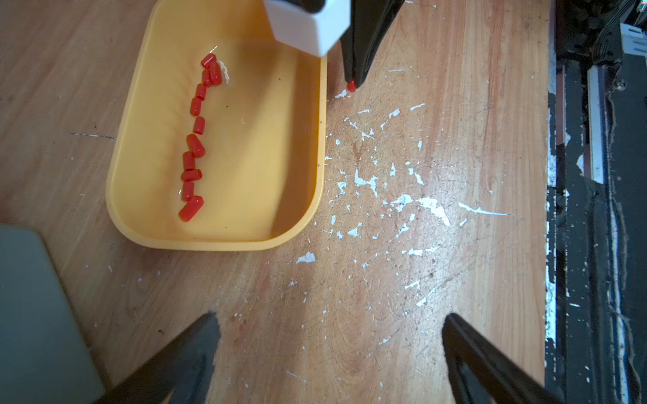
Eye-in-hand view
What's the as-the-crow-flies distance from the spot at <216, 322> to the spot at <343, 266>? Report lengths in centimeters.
13.8 centimeters
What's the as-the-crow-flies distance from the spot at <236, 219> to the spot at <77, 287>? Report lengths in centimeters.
15.7 centimeters
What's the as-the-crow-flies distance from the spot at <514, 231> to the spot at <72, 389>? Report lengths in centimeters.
39.1 centimeters
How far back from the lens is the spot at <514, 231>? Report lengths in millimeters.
226 millimeters
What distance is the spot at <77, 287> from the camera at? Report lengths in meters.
0.213 meters
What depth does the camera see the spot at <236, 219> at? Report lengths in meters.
0.227 meters
